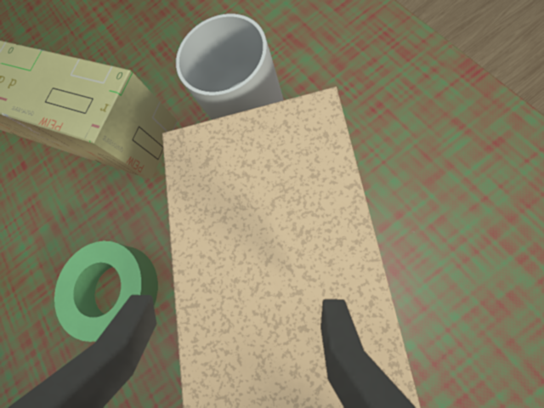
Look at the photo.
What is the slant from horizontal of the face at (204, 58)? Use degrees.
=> About 89°
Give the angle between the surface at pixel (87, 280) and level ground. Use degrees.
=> About 90°
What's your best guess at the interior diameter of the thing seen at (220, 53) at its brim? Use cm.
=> About 4.7 centimetres
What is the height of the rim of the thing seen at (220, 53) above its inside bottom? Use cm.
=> About 5.6 centimetres
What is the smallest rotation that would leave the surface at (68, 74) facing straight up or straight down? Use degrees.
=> About 0°
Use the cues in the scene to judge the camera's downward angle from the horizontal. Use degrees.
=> About 70°
